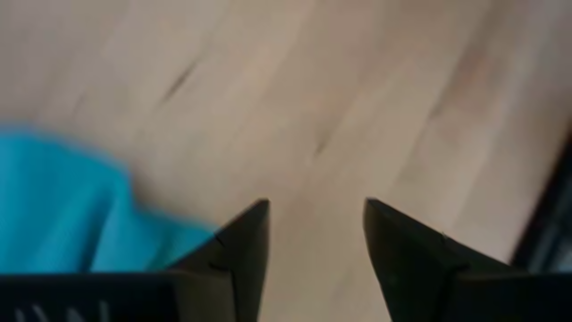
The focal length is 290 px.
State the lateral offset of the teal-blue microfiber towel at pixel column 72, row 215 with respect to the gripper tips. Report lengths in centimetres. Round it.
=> 11cm left
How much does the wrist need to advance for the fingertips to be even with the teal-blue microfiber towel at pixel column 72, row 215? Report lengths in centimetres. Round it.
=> About 2cm
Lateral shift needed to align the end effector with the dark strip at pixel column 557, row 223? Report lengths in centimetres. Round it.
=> 17cm right
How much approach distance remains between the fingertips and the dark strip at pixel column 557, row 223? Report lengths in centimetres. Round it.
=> About 7cm
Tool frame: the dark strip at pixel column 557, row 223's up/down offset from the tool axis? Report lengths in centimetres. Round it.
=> 5cm down
